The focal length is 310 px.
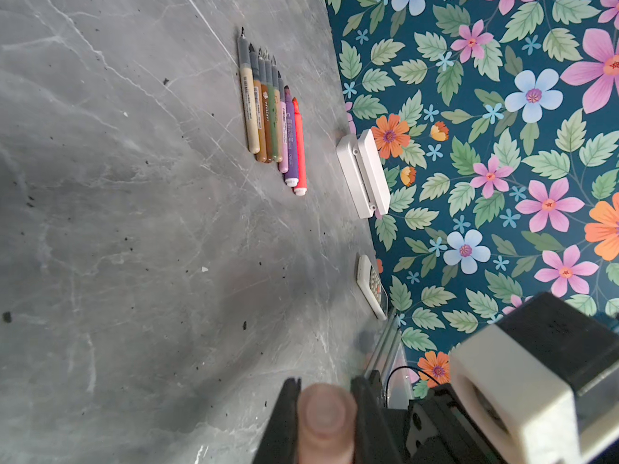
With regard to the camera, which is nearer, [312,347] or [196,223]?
[196,223]

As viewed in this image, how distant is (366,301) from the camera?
21.52 inches

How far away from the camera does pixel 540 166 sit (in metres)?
0.543

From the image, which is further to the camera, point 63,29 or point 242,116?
point 242,116

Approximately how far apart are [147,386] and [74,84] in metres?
0.164

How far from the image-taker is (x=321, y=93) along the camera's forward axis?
1.671ft

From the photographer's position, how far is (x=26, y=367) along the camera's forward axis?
0.143 meters

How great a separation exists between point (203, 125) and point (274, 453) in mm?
243

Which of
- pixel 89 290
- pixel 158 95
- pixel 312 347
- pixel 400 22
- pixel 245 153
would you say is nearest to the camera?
pixel 89 290

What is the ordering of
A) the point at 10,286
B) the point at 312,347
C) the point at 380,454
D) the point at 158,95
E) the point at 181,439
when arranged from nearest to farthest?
the point at 380,454 → the point at 10,286 → the point at 181,439 → the point at 158,95 → the point at 312,347

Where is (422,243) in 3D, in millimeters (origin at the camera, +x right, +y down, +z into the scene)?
(250, 24, 665)

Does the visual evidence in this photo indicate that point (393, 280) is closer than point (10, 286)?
No

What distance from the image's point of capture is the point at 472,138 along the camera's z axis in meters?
0.587

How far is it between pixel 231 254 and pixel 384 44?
575mm

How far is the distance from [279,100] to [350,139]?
21.0cm

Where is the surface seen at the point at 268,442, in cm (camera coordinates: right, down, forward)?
(-0.8, 4.0, 6.5)

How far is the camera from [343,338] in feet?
1.425

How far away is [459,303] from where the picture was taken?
0.651 metres

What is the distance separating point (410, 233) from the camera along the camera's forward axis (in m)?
0.673

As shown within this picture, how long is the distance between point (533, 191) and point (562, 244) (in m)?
0.106

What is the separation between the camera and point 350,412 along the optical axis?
76 mm

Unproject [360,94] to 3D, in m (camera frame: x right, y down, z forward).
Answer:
(0.114, -0.286, 0.668)

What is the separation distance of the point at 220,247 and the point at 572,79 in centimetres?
64.1
